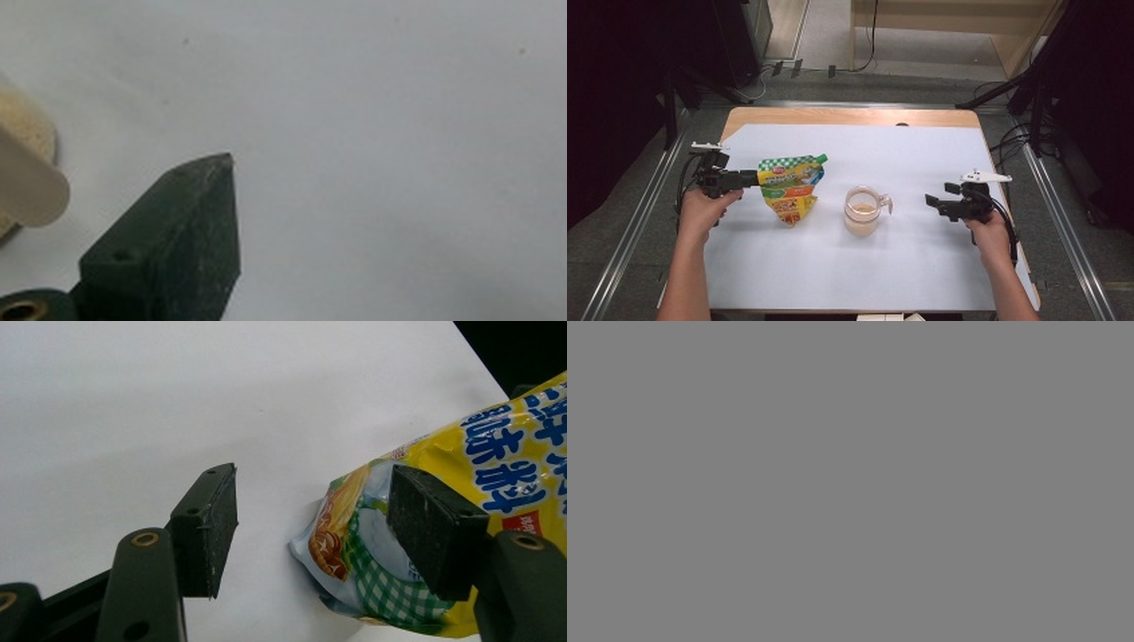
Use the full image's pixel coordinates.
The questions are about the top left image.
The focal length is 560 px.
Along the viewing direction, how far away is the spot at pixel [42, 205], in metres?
approximately 0.168 metres
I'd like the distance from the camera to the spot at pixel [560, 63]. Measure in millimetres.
approximately 171 millimetres
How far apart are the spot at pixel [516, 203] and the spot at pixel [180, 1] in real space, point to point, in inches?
approximately 6.8 inches
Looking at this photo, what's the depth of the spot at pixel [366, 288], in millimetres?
approximately 150 millimetres
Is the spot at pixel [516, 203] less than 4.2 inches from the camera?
no
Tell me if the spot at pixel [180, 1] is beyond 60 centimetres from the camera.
no
